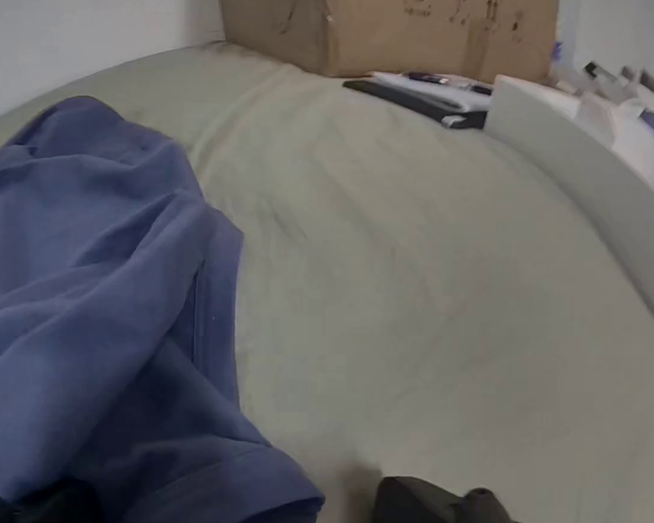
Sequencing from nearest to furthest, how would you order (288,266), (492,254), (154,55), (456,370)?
1. (456,370)
2. (288,266)
3. (492,254)
4. (154,55)

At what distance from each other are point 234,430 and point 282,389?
0.072 feet

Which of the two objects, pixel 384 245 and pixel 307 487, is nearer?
pixel 307 487

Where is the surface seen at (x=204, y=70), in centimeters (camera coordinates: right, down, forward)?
(-16.1, -30.0, 45.3)

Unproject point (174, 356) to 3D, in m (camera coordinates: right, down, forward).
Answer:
(-0.055, 0.034, 0.112)

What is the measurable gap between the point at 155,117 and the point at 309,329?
11.22 inches

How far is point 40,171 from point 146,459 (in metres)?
0.223

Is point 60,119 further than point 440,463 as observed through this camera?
Yes

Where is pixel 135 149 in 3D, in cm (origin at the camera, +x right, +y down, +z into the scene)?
(-13.5, -9.1, 22.0)

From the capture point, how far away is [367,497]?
88 millimetres

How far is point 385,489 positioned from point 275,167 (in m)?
0.190

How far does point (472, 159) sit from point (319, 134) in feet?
0.403

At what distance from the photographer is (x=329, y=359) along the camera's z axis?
0.121 m

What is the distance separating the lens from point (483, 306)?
0.494ft

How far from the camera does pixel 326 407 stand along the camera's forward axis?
0.352 feet

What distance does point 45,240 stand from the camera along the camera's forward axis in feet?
0.485

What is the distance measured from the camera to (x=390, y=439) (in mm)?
102

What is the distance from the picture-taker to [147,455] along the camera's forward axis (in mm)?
85

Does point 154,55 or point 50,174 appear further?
point 154,55

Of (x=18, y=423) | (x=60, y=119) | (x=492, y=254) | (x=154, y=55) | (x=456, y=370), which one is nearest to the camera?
(x=18, y=423)

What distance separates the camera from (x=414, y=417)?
0.358 feet

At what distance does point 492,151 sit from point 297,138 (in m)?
0.172

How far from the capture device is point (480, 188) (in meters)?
0.229
